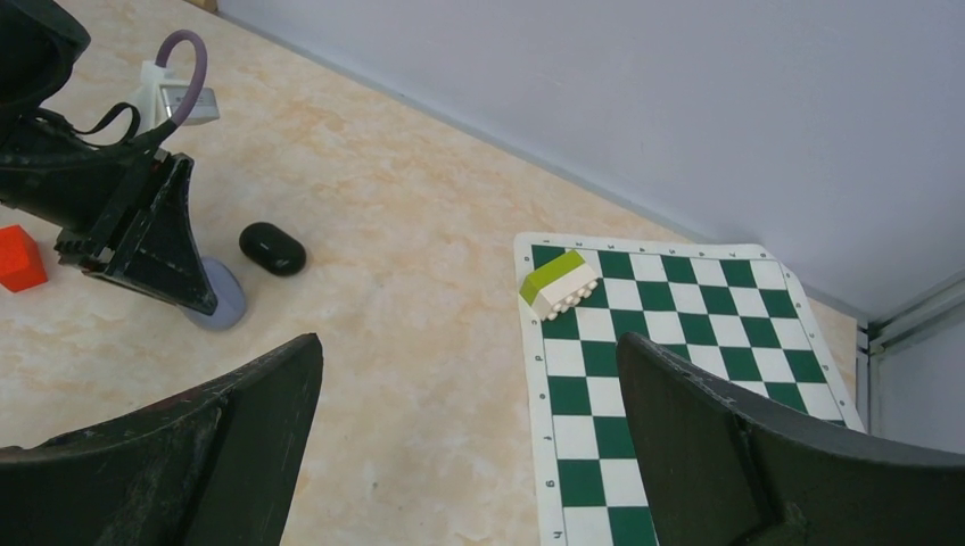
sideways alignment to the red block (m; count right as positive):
-0.372
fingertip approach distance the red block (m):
0.185
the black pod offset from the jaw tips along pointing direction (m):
0.233
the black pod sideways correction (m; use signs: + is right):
-0.191
